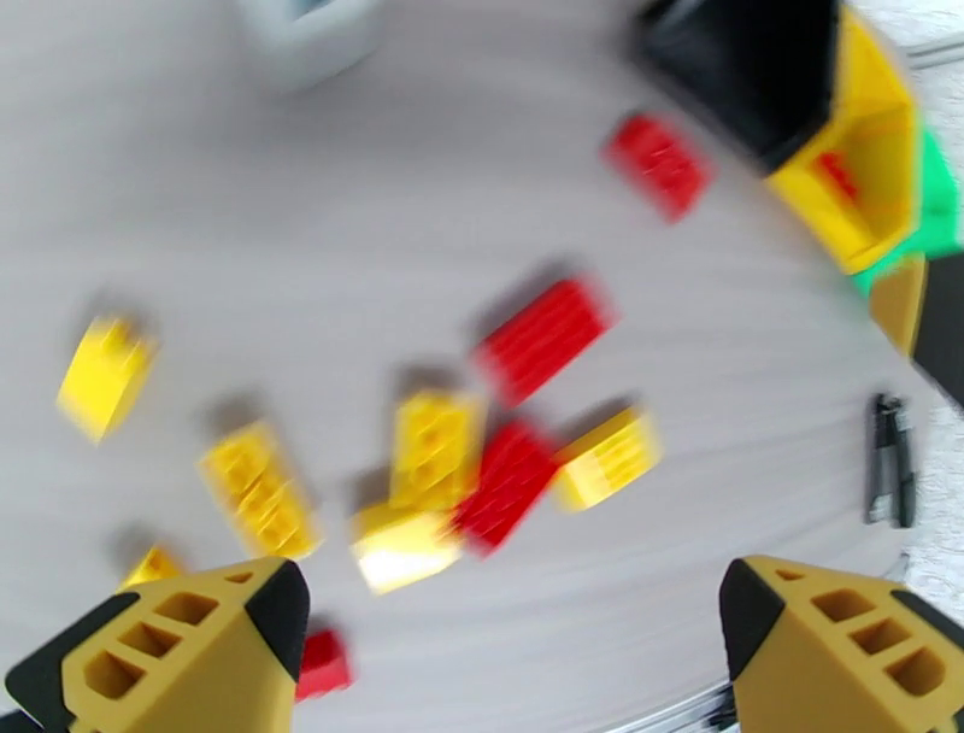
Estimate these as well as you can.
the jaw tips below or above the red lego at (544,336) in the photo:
below
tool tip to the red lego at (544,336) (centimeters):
16.3
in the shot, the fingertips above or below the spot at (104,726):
above
